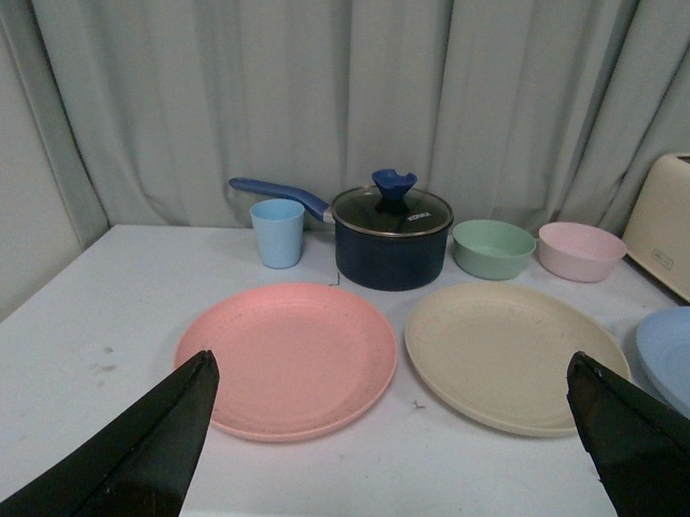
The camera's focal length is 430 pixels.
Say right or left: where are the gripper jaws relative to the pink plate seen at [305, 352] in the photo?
right
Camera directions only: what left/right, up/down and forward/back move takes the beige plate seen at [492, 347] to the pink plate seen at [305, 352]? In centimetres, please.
left by 20.7 cm, then down by 0.3 cm, then back by 1.2 cm
